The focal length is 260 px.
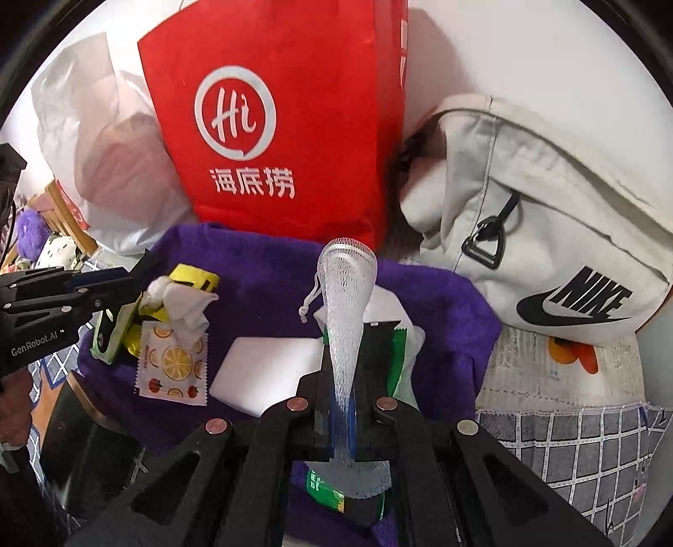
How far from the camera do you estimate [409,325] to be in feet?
0.54

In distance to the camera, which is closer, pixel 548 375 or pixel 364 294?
pixel 364 294

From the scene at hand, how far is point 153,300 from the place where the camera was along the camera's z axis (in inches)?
7.19

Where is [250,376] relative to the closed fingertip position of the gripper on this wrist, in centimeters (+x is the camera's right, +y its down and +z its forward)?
(-5.7, 1.8, 1.4)

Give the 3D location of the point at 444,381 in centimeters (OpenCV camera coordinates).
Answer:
(7.1, 6.6, 16.3)

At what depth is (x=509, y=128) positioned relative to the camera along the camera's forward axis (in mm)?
121

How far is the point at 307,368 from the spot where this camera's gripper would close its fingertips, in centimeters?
2.0

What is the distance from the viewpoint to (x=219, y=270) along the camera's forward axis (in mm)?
250

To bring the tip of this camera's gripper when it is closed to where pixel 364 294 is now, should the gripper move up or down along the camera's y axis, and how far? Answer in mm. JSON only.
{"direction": "up", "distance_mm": 33}

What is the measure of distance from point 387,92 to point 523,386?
25.8 centimetres

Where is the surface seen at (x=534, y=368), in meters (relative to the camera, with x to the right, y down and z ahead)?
(0.178, 0.075, 0.182)

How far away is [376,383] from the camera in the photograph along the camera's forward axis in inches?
3.58

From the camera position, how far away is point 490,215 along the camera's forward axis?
0.17 m

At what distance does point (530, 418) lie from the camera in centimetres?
15.2

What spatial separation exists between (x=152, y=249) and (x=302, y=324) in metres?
0.20

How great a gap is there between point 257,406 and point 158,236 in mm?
266

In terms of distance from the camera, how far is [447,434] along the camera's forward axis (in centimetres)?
6.7

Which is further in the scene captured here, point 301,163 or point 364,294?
point 301,163

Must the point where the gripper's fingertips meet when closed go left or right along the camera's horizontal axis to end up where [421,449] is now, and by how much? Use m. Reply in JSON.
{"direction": "right", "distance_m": 0.020}

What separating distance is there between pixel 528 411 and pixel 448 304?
0.12m

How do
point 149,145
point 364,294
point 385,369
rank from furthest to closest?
point 149,145 → point 385,369 → point 364,294

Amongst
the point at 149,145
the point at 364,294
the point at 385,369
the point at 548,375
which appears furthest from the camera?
the point at 149,145

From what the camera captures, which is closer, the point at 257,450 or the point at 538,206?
the point at 257,450

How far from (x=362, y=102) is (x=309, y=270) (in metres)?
0.15

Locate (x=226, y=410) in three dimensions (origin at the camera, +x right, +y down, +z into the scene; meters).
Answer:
(-0.089, 0.095, 0.170)

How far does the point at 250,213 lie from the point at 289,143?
0.09 metres

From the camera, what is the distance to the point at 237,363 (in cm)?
15.5
